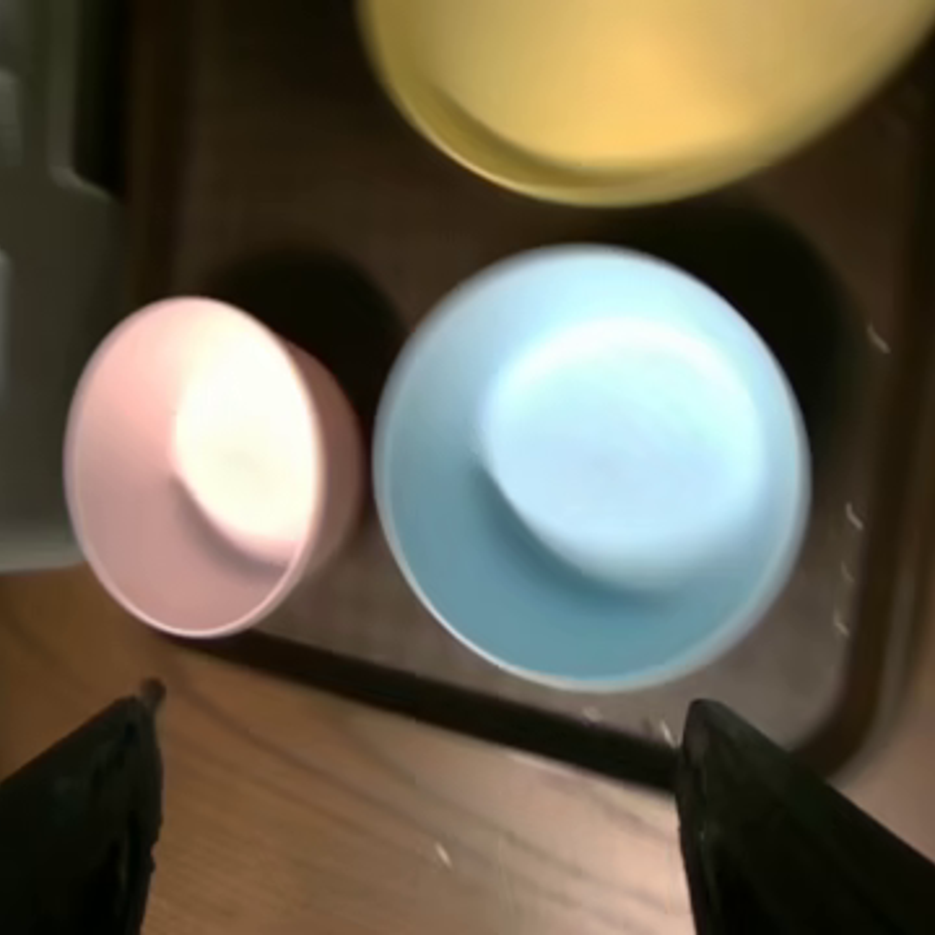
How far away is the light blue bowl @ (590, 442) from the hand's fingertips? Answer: Around 7.5 inches, I'd say.
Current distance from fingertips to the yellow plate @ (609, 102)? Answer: About 9.4 inches straight-line.
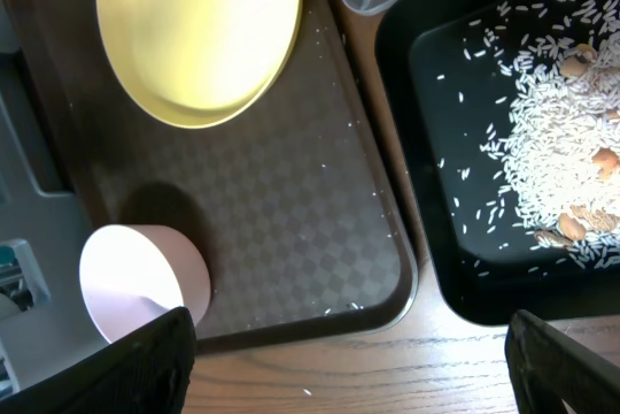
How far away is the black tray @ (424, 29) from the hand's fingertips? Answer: Around 7.8 inches, I'd say.
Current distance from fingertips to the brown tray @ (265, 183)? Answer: About 8.4 inches straight-line.
